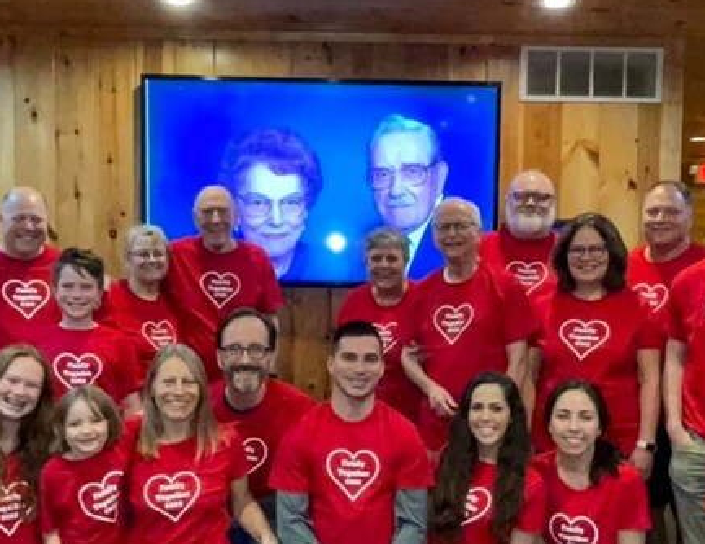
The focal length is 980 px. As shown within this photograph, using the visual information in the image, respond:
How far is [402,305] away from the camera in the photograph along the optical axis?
3.03 metres

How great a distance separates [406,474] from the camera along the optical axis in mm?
2471

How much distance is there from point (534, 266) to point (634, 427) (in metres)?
0.67

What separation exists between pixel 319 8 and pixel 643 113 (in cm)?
145

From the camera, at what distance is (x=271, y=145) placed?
406 centimetres

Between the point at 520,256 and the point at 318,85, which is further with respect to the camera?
the point at 318,85

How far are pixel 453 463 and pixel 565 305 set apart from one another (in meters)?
0.63

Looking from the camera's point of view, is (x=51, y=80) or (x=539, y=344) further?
(x=51, y=80)

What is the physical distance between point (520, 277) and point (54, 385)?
4.90 ft

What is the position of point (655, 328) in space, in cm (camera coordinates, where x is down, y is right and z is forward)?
(16, 86, 277)

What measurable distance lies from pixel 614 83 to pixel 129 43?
2.00 meters

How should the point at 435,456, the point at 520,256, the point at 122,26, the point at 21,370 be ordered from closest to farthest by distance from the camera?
the point at 21,370, the point at 435,456, the point at 520,256, the point at 122,26

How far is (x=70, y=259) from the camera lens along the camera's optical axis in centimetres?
270

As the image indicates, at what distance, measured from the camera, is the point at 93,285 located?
2.73m

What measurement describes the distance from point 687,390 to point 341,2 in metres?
1.84

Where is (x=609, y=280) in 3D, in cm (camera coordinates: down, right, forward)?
(3, 73, 277)

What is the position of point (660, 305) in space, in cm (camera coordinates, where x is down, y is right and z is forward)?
(10, 93, 296)

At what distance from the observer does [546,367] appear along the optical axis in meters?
2.86

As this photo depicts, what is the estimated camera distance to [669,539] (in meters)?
4.15

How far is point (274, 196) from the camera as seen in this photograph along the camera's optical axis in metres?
4.08

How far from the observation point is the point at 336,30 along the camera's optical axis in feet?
13.1

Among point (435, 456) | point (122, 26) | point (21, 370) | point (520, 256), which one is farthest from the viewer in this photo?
point (122, 26)

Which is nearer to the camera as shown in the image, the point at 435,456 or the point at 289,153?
the point at 435,456
